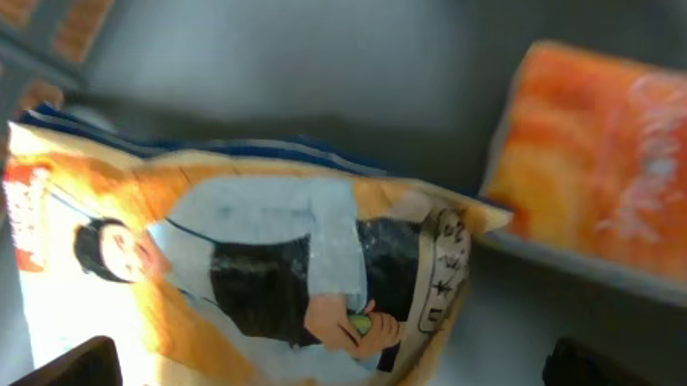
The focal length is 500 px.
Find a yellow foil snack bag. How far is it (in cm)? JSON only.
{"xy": [261, 261], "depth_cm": 9.8}
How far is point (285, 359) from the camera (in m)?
0.099
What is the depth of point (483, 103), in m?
0.149
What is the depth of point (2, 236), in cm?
15.2
